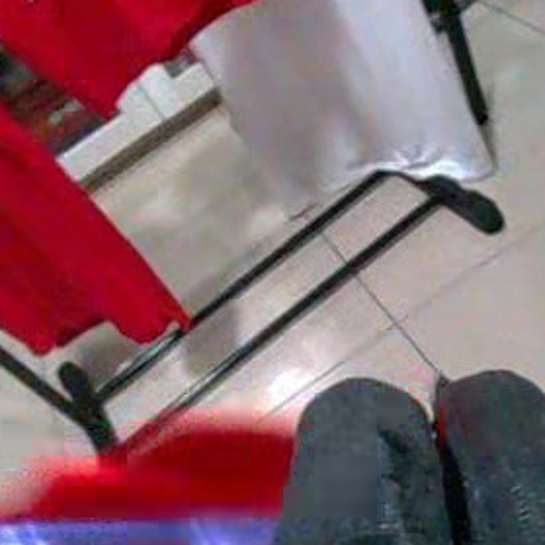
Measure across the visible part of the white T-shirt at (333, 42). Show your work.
Physical size ~ 28.6 cm
Endpoints: (221, 94), (420, 3)
Apparent size = sqrt((420 - 221)**2 + (94 - 3)**2) = 219 px
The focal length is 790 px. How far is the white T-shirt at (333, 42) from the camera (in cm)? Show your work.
Distance = focal length * physical size / apparent size = 790 * 28.6 / 219 = 103.2 cm
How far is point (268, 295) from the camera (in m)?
1.16
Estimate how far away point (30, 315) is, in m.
1.04
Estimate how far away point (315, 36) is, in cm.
98.3
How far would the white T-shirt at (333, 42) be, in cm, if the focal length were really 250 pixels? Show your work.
Distance = focal length * physical size / apparent size = 250 * 28.6 / 219 = 32.6 cm
